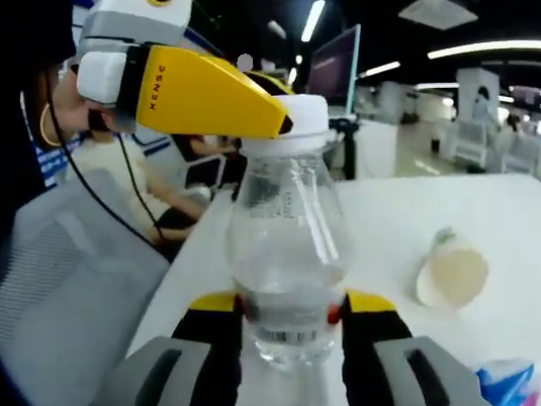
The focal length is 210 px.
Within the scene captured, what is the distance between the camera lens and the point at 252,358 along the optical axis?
0.14 metres

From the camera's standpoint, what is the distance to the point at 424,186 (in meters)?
0.41

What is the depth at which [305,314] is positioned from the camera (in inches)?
3.43

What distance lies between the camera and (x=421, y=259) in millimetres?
212

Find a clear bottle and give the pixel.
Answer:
[285,255]

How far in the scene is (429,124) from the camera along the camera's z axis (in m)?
3.45

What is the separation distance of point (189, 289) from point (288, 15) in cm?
407.3

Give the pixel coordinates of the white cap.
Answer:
[295, 116]

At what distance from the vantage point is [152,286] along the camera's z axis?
22.8cm

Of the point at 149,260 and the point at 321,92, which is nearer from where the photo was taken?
the point at 149,260

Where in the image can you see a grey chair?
(57, 285)

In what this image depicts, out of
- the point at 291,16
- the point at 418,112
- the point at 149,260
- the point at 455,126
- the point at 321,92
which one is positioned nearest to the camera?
the point at 149,260

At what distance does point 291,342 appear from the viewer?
9.2 cm

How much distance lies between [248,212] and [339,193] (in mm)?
363

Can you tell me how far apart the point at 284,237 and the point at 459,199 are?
459 mm

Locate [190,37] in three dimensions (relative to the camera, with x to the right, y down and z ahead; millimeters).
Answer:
(-1255, -2418, 2320)

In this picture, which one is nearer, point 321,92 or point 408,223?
point 408,223

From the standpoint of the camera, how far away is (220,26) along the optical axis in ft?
9.11

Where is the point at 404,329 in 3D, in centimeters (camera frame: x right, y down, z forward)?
(5.4, 5.4, 6.4)

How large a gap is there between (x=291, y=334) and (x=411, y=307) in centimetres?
14.6
